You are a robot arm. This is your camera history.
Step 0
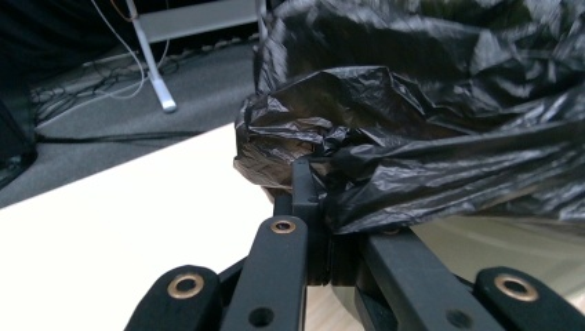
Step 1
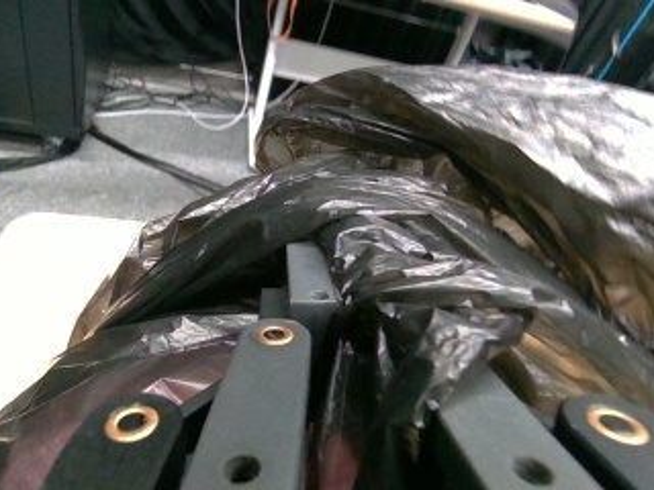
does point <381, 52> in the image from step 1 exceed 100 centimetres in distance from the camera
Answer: Yes
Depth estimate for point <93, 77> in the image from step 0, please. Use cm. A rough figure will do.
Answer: 191 centimetres
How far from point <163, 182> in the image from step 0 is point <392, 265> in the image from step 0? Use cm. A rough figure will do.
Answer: 35 centimetres
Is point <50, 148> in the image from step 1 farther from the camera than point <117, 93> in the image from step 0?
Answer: No
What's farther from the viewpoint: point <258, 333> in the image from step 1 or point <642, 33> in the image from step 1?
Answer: Point <642, 33> in the image from step 1
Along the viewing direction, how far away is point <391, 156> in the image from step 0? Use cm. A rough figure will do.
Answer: 8 centimetres
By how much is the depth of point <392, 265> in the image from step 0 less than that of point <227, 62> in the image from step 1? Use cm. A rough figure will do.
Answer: 196 centimetres
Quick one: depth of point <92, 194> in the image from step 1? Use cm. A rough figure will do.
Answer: 131 centimetres
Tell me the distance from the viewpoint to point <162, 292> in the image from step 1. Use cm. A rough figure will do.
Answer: 11 centimetres
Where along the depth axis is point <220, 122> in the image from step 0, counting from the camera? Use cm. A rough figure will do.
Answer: 156 centimetres
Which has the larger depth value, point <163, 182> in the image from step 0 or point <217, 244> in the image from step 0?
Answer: Point <163, 182> in the image from step 0
